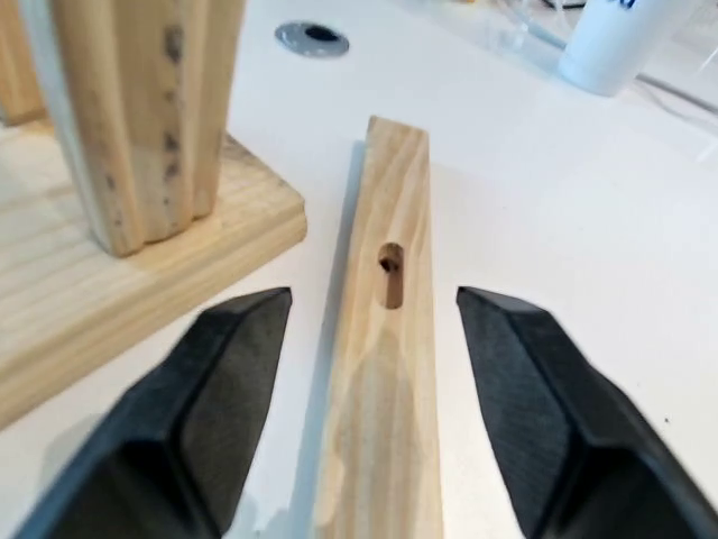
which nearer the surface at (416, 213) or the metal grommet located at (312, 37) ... surface at (416, 213)
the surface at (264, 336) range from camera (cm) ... 8.4
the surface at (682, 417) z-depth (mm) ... 144
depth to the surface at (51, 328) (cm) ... 9.9
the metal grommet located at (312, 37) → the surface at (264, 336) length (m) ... 0.277
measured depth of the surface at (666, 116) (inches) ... 12.7
